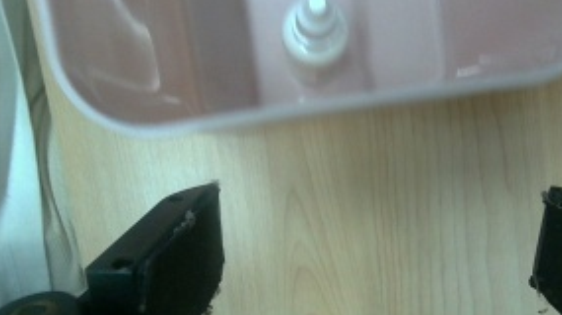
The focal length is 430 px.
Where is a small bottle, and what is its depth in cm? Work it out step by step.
Position in the image: (314, 32)
Edge pixels: (298, 2), (331, 67)
Apparent size = sqrt((331 - 298)^2 + (67 - 2)^2) = 73 px
Actual size: about 3.8 cm
Distance from the camera = focal length * actual size / apparent size = 430 * 3.8 / 73 = 22.4 cm
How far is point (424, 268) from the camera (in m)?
0.259
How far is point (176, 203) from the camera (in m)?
0.087
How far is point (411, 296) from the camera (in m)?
0.260
